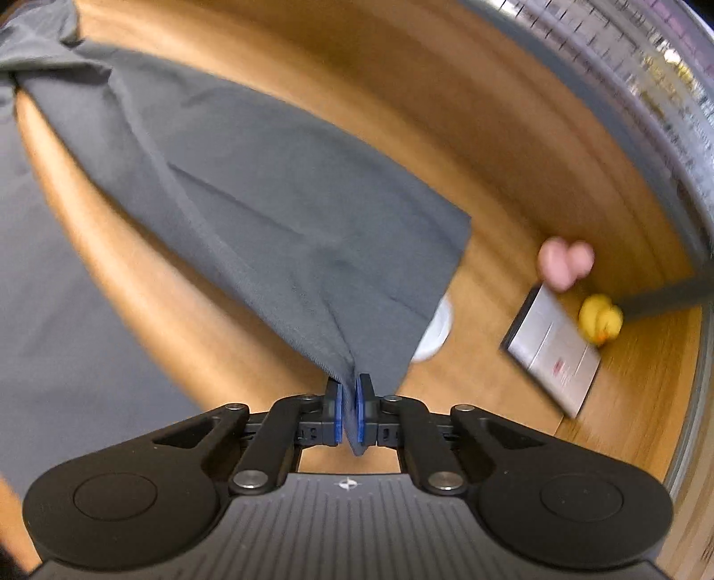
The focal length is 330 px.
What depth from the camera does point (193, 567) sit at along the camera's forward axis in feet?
0.108

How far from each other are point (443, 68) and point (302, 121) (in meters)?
0.128

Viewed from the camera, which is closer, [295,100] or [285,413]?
[285,413]

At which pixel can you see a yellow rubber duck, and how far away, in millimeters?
[599,319], 235 millimeters

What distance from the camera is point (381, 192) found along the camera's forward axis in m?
0.240

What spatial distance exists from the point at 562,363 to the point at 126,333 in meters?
0.326

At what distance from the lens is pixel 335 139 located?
240 mm

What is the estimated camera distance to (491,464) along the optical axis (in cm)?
6.1

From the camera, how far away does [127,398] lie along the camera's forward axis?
0.180 metres

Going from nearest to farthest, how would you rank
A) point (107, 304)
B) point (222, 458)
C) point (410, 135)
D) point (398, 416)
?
1. point (222, 458)
2. point (398, 416)
3. point (107, 304)
4. point (410, 135)

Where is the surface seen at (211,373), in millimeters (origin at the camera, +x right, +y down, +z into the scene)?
(-84, 41, 195)

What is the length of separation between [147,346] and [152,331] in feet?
0.035

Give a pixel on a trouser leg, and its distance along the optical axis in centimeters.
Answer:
[267, 214], 21.4 centimeters

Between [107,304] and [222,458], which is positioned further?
[107,304]

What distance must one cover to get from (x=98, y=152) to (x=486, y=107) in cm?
32.9

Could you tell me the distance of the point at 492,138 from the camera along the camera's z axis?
24.3cm

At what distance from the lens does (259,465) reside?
61 mm

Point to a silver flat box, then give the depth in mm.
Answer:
[550,348], 230 mm

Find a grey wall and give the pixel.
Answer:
(625, 89)

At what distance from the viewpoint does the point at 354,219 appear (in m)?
0.233

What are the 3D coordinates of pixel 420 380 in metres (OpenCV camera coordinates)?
(0.050, 0.049, 0.220)
